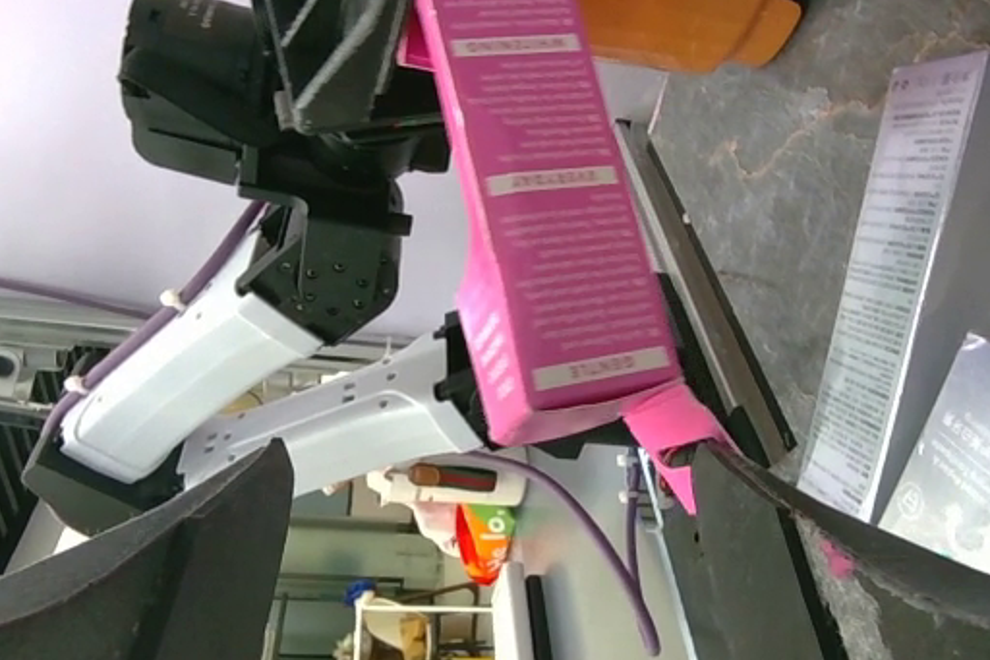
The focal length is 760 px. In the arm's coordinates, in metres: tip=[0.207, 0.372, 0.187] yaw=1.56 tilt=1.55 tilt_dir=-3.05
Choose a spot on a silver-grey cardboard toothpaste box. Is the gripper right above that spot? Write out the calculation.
Silver-grey cardboard toothpaste box: pixel (977, 126)
Going straight down, the gripper lands: right of the image
Offset right in the image ≈ 0.024 m, ignoring height (the point only appears left of the landing spot because of the viewpoint)
Offset up in the image ≈ 0.114 m
Image right, in the arm's axes = (cos(yaw), sin(yaw)) = (cos(1.56), sin(1.56)) = (0.011, 1.000)
Image up, in the arm's axes = (-sin(yaw), cos(yaw)) = (-1.000, 0.011)
Move = offset right · image right + offset up · image up = 0.024 · (0.011, 1.000) + 0.114 · (-1.000, 0.011) = (-0.114, 0.025) m
New position = tip + move = (0.207, 0.372) + (-0.114, 0.025) = (0.093, 0.397) m
Length of the move = √((-0.114)² + 0.025²) = 0.117 m
Lined up (within 0.02 m)? 0.117 ≥ 0.02, so no
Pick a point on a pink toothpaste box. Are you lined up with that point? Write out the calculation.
Pink toothpaste box: pixel (565, 320)
Going straight down, the gripper lands: right of the image
Offset right in the image ≈ 0.026 m, ignoring height (the point only appears left of the landing spot because of the viewpoint)
Offset up in the image ≈ 0.017 m
Image right, in the arm's axes = (cos(yaw), sin(yaw)) = (cos(1.56), sin(1.56)) = (0.011, 1.000)
Image up, in the arm's axes = (-sin(yaw), cos(yaw)) = (-1.000, 0.011)
Move = offset right · image right + offset up · image up = 0.026 · (0.011, 1.000) + 0.017 · (-1.000, 0.011) = (-0.017, 0.026) m
New position = tip + move = (0.207, 0.372) + (-0.017, 0.026) = (0.190, 0.398) m
Length of the move = √((-0.017)² + 0.026²) = 0.031 m
Lined up (within 0.02 m)? 0.031 ≥ 0.02, so no
